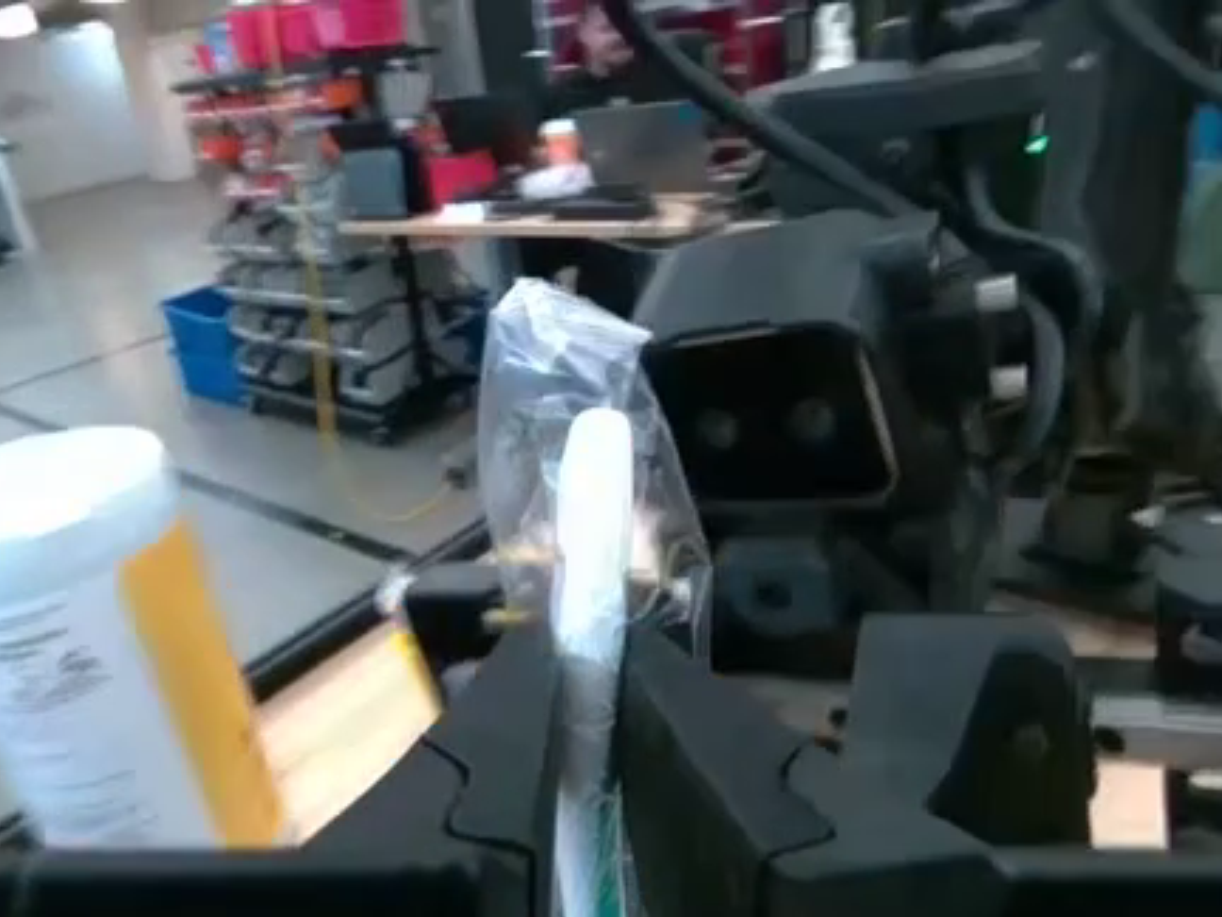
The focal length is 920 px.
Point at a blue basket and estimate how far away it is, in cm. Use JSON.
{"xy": [193, 309], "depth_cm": 398.3}
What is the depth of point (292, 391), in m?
3.659
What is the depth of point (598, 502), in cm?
10.7
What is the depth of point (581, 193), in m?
2.448
